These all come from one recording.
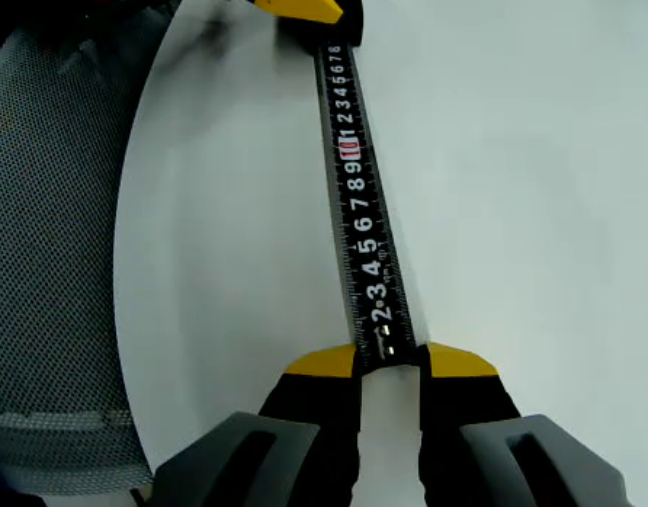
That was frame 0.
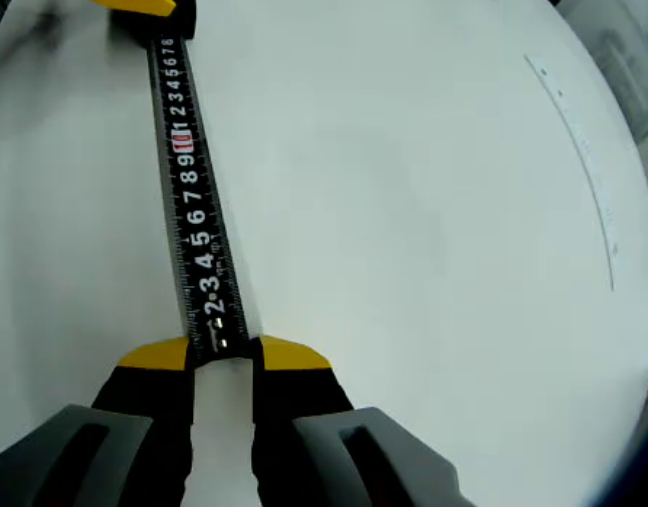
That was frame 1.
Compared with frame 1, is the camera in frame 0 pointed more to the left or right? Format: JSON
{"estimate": "left"}
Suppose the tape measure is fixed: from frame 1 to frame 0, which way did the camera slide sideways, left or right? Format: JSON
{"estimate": "left"}
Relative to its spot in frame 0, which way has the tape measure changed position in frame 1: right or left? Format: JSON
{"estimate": "left"}
